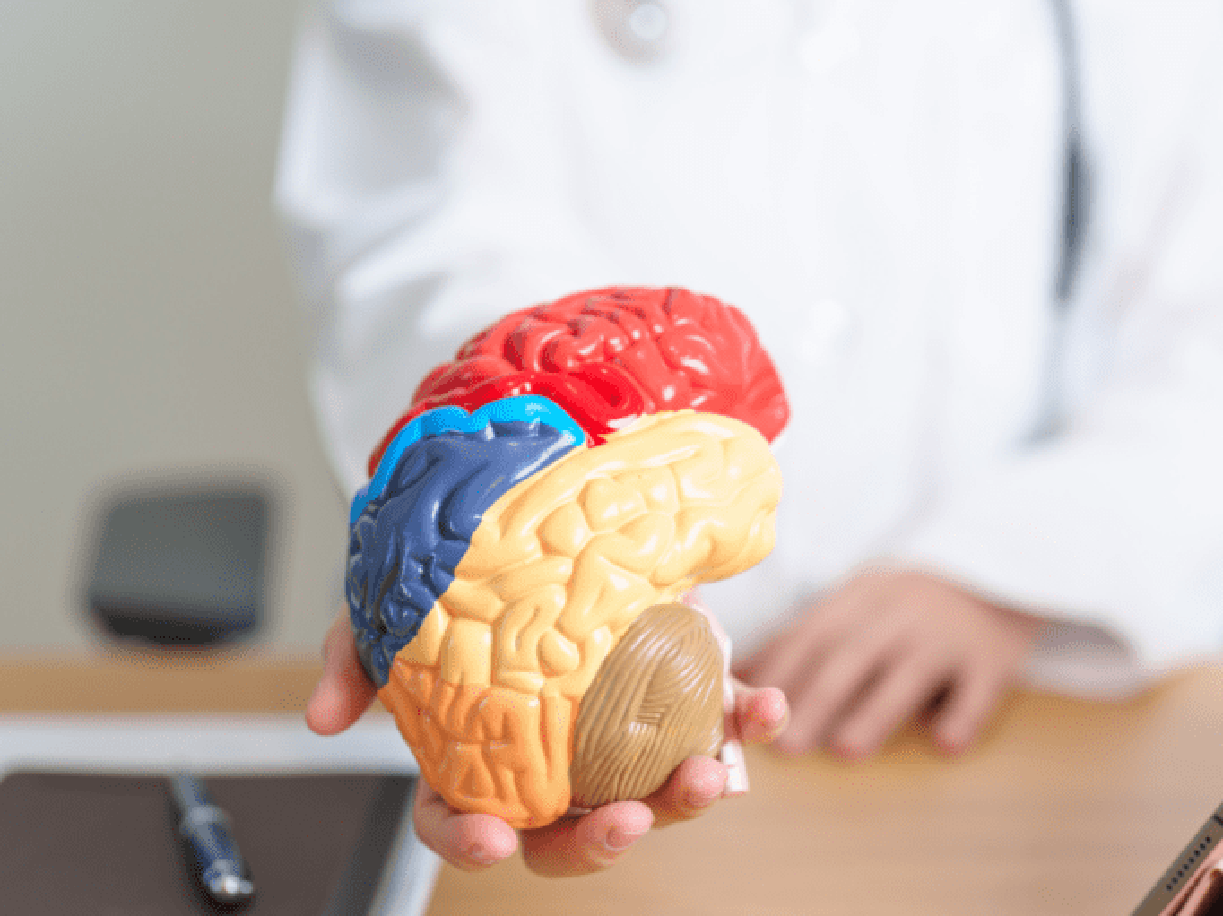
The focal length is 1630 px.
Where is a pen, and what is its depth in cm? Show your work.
Location: (208, 843)
Endpoints: (180, 771), (239, 904)
Span in pixels = sqrt((239 - 180)**2 + (904 - 771)**2) = 145 px
True span ~ 5.0 cm
Depth = focal length * true span / span in pixels = 1630 * 5.0 / 145 = 56.2 cm
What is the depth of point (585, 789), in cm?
45.9
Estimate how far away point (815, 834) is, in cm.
61.5
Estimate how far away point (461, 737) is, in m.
0.451
